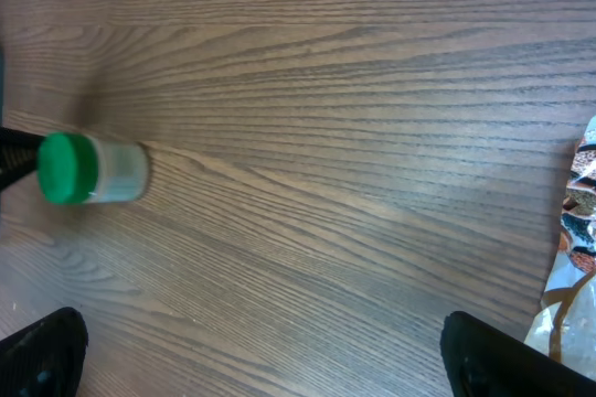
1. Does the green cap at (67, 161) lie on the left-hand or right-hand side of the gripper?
left
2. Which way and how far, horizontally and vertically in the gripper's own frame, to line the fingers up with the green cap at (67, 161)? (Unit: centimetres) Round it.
left by 18 / down by 3
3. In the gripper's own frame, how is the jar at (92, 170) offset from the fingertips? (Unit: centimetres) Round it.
left by 17 / down by 4 / forward by 24
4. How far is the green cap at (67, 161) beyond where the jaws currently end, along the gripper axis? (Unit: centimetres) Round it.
23
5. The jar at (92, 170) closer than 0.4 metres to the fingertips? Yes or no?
Yes
